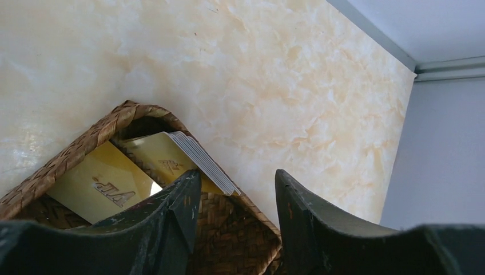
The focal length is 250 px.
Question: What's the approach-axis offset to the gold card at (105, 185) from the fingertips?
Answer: 0.6 in

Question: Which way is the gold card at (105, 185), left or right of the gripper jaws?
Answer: Left

